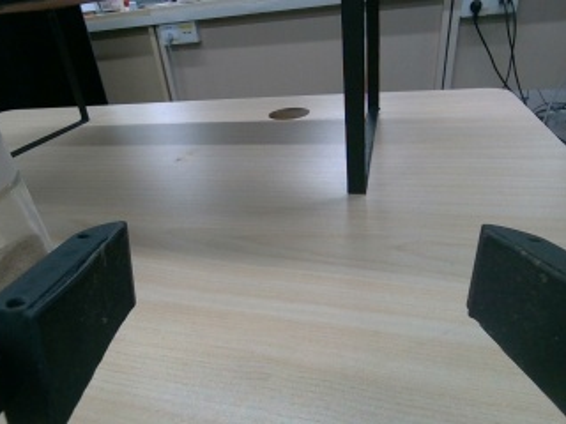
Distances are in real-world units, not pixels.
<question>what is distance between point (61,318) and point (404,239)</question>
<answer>26.1cm</answer>
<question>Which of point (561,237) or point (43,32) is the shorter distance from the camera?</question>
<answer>Point (561,237)</answer>
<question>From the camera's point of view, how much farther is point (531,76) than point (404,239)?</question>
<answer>104.4cm</answer>
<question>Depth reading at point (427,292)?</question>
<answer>24.1cm</answer>
